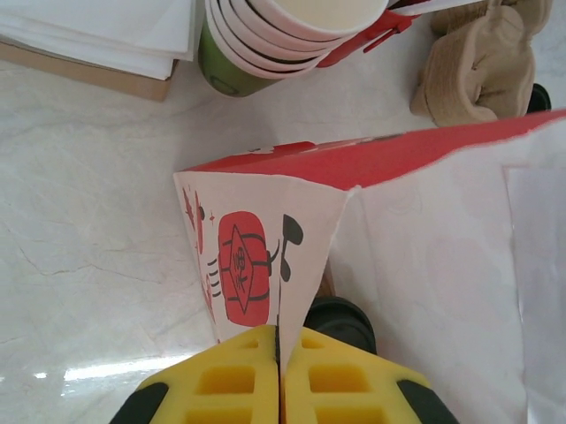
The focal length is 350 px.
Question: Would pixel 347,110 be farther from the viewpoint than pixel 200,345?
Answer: yes

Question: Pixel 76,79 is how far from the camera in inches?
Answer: about 11 inches

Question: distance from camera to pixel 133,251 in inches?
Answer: about 12 inches

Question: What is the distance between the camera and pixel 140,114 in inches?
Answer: about 12 inches

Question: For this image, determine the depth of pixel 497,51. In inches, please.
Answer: about 14 inches

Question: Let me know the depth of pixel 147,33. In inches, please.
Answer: about 9 inches

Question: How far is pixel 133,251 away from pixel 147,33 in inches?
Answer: about 7 inches

